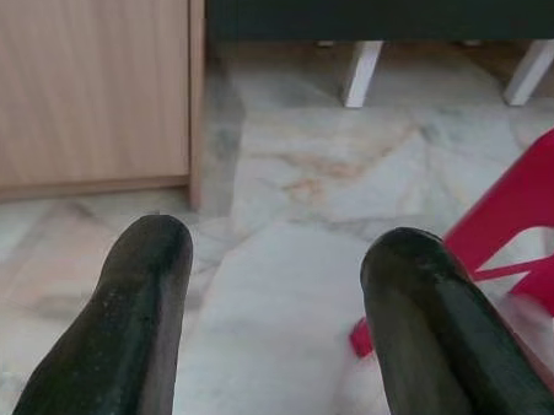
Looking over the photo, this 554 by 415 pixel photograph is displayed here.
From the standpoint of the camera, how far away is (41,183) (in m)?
0.757

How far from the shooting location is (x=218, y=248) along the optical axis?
2.768 feet

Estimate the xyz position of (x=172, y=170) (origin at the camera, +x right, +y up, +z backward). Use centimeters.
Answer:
(-17.0, 6.0, -80.1)

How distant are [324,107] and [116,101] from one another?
0.574m

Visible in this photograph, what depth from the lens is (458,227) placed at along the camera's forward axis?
547 mm

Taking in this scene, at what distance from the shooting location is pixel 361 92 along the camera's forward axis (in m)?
1.122

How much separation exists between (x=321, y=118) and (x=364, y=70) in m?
0.132

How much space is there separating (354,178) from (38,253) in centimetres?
60.0

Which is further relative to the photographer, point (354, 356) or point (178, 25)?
point (354, 356)

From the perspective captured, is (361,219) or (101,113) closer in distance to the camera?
(101,113)

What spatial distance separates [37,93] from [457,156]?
2.747ft

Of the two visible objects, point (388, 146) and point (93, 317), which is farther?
point (388, 146)

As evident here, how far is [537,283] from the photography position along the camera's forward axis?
33.54 inches

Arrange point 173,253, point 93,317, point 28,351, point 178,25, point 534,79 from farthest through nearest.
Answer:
point 534,79
point 28,351
point 178,25
point 173,253
point 93,317

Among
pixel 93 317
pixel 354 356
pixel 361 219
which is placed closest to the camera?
pixel 93 317

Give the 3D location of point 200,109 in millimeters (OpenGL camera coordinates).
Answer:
(-111, 140, -720)

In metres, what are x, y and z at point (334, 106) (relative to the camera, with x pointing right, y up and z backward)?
(0.128, 0.228, -1.149)

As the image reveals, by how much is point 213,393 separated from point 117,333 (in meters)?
0.668

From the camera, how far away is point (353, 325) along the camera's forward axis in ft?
2.578

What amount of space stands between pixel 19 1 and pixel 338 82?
2.618 ft

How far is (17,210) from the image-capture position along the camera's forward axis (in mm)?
832

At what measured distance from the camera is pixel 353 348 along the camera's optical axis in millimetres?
760

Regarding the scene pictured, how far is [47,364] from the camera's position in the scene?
0.060 meters
